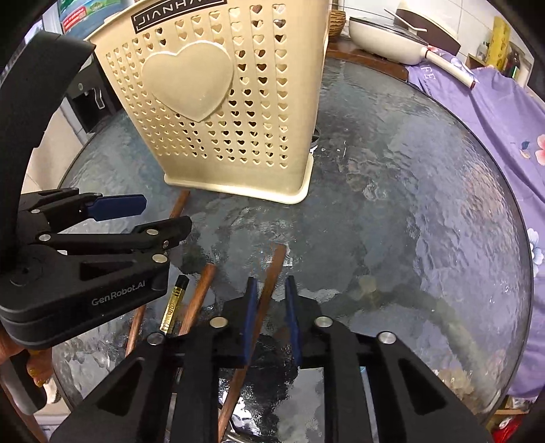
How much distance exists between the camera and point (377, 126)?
8.49 inches

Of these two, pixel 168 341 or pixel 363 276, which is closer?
pixel 168 341

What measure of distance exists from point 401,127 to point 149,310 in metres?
0.341

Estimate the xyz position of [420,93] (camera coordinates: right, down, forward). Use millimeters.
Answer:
(328, -303, 300)

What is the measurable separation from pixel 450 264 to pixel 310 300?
13.7 cm

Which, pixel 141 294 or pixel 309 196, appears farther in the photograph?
pixel 309 196

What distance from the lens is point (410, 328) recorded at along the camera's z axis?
11.0 cm

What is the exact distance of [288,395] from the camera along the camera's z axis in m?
0.097

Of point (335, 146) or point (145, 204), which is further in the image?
point (335, 146)

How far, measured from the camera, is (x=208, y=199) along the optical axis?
0.166m

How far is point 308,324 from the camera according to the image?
0.254 feet

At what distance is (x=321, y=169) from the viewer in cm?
17.7

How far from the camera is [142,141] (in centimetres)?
22.2

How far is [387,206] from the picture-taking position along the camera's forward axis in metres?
0.157

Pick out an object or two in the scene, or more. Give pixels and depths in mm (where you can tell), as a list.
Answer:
- wooden chopstick (269,283): 131 mm
- glass table (426,191)

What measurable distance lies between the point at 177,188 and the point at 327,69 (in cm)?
38.9

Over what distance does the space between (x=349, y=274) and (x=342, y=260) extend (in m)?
0.011

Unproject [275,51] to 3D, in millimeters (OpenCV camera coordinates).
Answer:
(1, -73, 62)
